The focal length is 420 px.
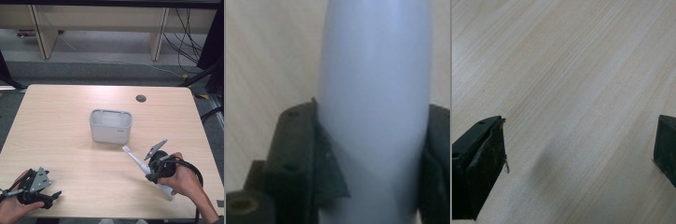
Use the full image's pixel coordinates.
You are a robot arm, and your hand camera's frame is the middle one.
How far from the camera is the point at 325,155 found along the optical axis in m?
0.09

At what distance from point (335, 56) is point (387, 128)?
1.7 centimetres

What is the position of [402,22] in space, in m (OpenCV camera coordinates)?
(0.012, -0.017, 0.079)

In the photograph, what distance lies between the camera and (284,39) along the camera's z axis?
158 mm

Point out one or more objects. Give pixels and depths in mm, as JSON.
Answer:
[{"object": "toothbrush", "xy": [375, 99], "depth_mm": 82}]

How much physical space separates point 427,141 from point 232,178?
9.0cm

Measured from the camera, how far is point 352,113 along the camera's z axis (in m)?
0.08

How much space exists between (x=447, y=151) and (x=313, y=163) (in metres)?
0.03

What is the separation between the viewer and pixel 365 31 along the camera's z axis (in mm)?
79

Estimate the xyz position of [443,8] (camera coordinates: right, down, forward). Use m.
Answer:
(0.040, -0.040, 0.162)

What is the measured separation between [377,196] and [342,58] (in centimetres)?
2.9

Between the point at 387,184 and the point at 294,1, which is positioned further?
the point at 294,1

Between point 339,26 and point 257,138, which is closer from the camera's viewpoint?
point 339,26

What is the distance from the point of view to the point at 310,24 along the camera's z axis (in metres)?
0.16

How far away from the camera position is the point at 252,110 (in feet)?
0.52

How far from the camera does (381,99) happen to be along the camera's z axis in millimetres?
82

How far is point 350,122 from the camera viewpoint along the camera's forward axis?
0.08 meters
